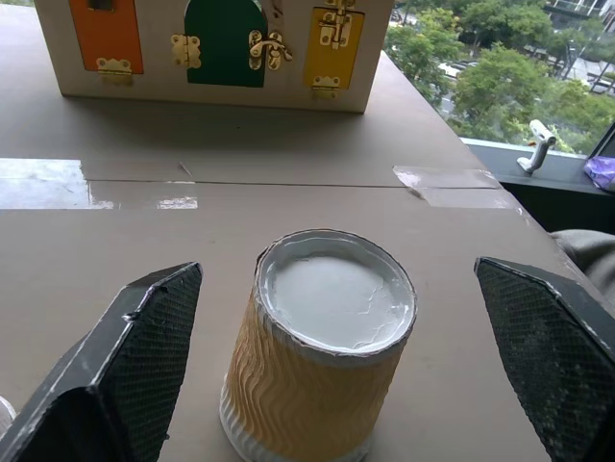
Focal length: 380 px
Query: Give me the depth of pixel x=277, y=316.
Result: 4.3 in
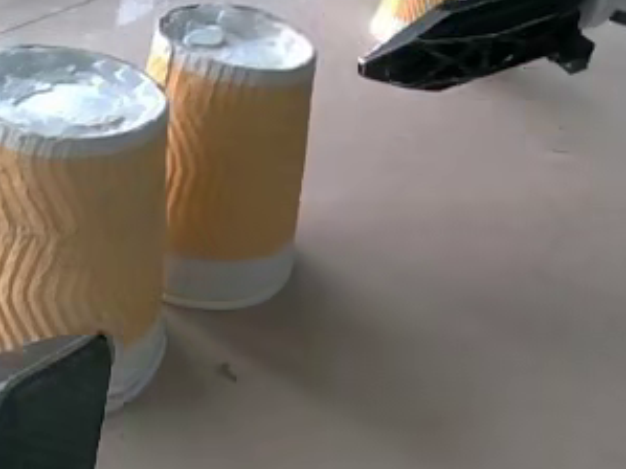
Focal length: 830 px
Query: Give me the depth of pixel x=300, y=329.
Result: 11.4 in
